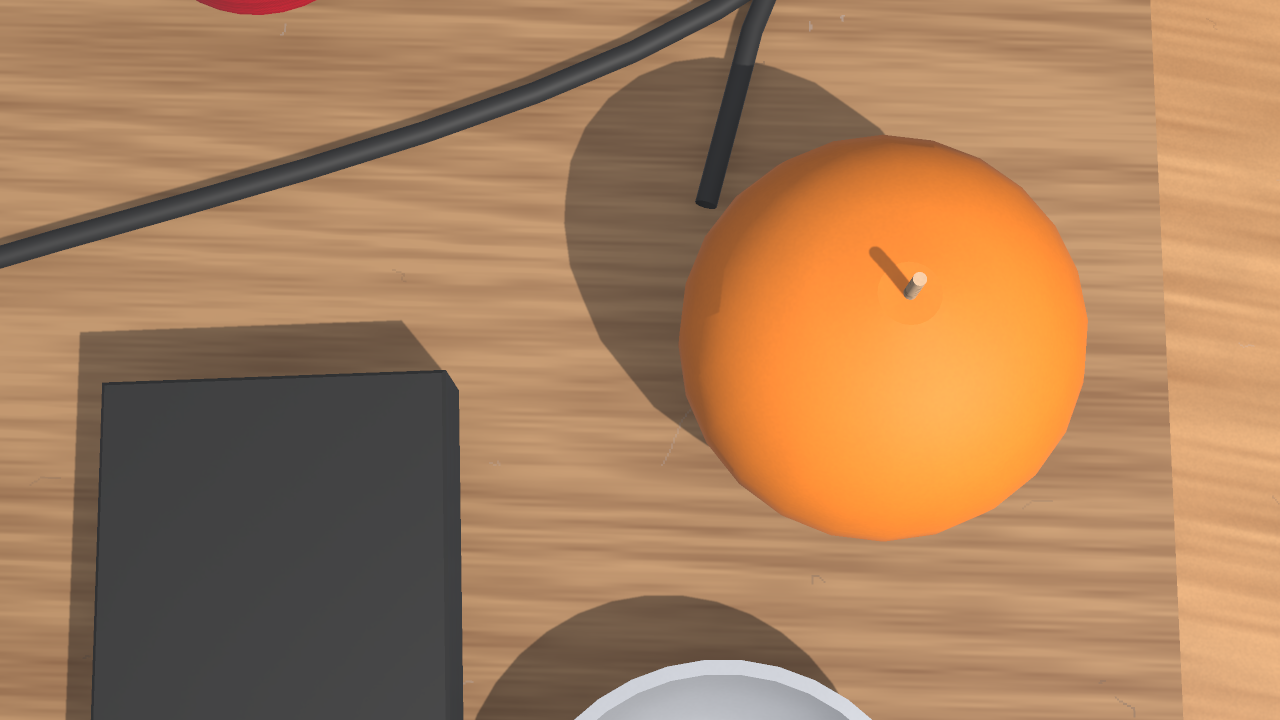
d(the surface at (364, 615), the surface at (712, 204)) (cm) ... 12.4
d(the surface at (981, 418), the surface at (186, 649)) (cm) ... 16.7
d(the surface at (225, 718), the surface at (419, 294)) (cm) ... 10.4
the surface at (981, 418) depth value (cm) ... 28.4
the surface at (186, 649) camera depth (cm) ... 31.9
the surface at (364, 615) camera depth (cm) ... 32.0
